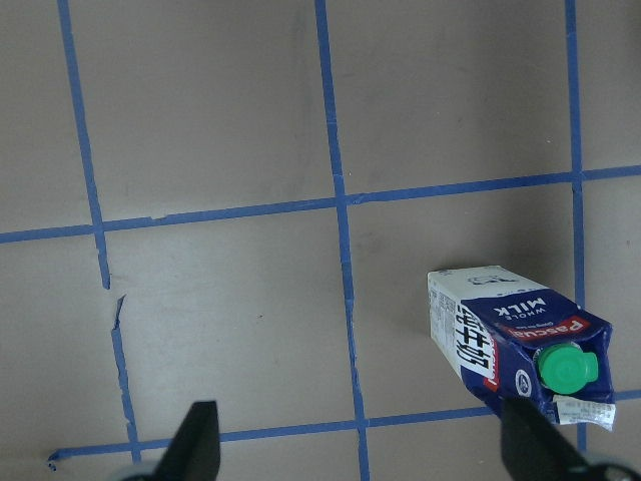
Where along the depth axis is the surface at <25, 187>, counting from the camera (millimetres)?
460
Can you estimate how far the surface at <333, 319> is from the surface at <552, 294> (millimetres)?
212
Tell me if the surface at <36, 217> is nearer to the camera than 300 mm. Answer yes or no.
No
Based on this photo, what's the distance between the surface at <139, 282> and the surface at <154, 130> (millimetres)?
152
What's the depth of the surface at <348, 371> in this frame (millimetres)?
490
